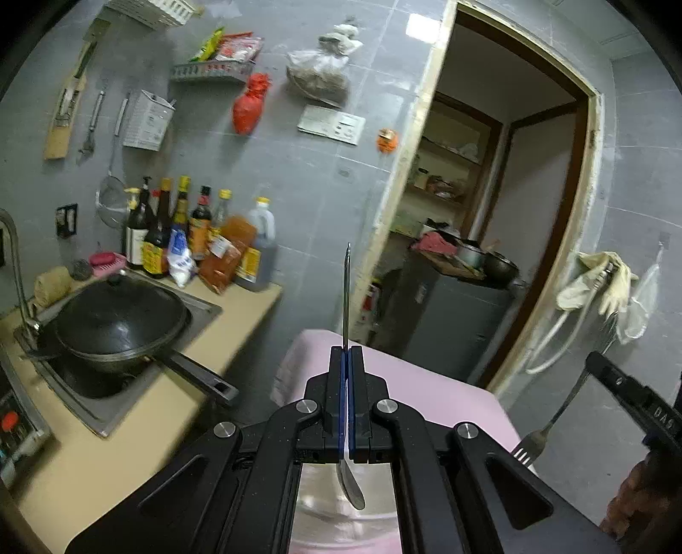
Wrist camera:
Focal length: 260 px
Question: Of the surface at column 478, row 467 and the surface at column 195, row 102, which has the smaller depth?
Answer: surface at column 478, row 467

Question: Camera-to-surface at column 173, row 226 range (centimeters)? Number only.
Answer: 57.8

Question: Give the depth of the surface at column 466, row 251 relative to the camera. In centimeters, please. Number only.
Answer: 140.4

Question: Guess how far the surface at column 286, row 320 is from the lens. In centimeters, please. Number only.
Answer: 84.1

